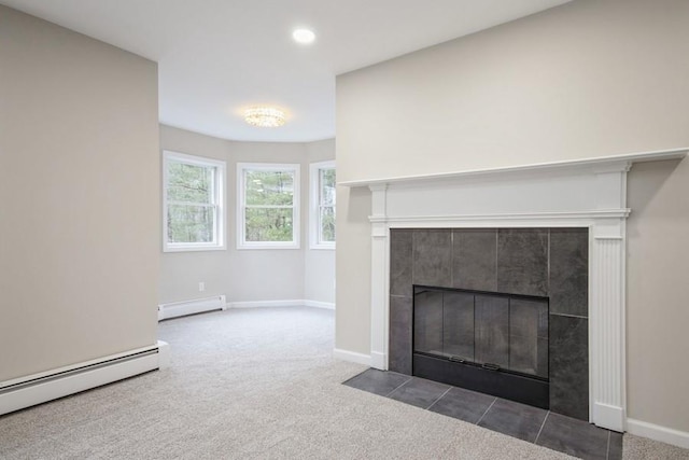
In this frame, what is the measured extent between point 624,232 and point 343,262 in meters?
2.11

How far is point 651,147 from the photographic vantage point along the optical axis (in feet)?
7.27

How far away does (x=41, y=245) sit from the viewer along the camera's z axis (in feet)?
8.86

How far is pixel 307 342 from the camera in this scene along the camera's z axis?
4.16 m

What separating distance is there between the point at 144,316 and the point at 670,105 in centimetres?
393

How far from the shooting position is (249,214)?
6.23m

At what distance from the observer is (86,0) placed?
2.47 meters

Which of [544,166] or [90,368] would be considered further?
[90,368]

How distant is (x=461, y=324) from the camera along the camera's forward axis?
3029 millimetres

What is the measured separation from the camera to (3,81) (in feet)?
8.29

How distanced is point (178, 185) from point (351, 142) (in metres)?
3.15

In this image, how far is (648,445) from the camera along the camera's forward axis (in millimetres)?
2166

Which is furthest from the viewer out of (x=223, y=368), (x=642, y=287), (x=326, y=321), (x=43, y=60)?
(x=326, y=321)

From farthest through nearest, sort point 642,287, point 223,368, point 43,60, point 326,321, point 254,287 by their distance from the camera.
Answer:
point 254,287 > point 326,321 > point 223,368 > point 43,60 > point 642,287

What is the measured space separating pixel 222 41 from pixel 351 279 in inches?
86.9

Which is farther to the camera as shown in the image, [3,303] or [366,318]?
[366,318]

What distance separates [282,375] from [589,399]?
2178mm

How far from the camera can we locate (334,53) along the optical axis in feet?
10.4

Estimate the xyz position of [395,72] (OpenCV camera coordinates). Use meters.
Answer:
(0.43, -1.32, 3.27)

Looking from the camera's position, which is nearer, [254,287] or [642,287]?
[642,287]

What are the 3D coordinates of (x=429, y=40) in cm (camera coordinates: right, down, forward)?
(65, -145, 297)

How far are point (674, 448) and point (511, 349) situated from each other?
96cm

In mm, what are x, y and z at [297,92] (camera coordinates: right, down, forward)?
(-486, -1429, 4039)
